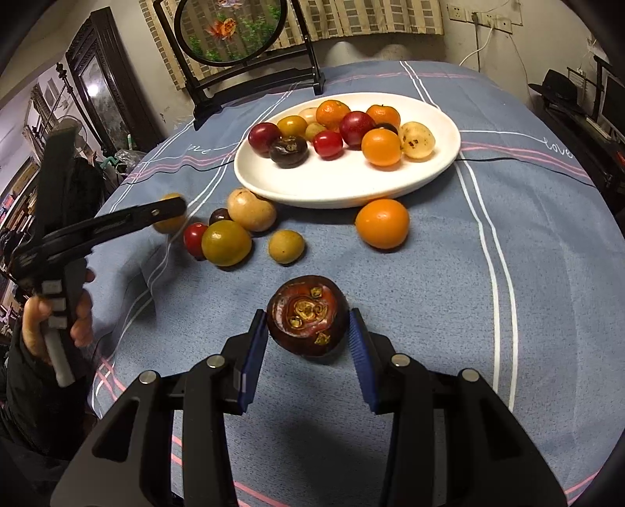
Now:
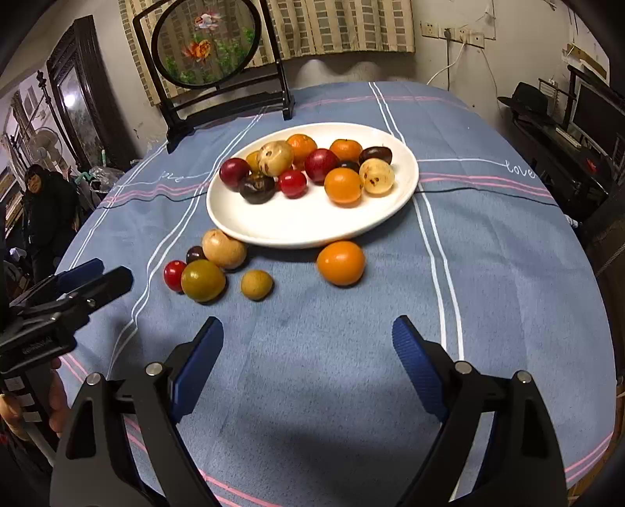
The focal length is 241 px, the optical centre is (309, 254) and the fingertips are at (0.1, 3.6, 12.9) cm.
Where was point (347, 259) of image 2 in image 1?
[389, 219]
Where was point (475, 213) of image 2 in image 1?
[519, 183]
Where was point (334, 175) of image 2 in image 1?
[371, 135]
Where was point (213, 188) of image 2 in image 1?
[241, 151]
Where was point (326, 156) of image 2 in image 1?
[362, 118]
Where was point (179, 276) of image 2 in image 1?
[199, 238]
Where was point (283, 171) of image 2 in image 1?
[317, 133]
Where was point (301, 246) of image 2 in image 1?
[338, 205]
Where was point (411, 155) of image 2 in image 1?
[450, 121]
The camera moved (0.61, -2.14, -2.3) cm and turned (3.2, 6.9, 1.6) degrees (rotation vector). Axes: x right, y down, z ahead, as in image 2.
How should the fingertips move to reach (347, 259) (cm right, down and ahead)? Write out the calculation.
Same point in image 1: (389, 219)
Lens distortion: too large to triangulate
Estimated depth ≈ 18.2 cm
Right of the camera = (x - centre x) · depth / focal length = (347 - 309) · 18.2 / 241 = 2.9 cm
Down from the camera = (y - centre y) · depth / focal length = (259 - 254) · 18.2 / 241 = 0.4 cm
From the fingertips = (right, down, depth) - fingertips = (2.9, 0.4, 18.2) - (0.1, 3.6, 12.9) = (2.8, -3.2, 5.3) cm
Between the fingers? no
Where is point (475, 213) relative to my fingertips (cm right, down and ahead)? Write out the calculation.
Same point in image 1: (519, 183)
Lens distortion: too large to triangulate
Estimated depth ≈ 21.0 cm
Right of the camera ≈ 17.7 cm
Down from the camera ≈ -4.4 cm
From the fingertips = (right, down, depth) - fingertips = (17.7, -4.4, 21.0) - (0.1, 3.6, 12.9) = (17.6, -8.0, 8.1) cm
Between the fingers? no
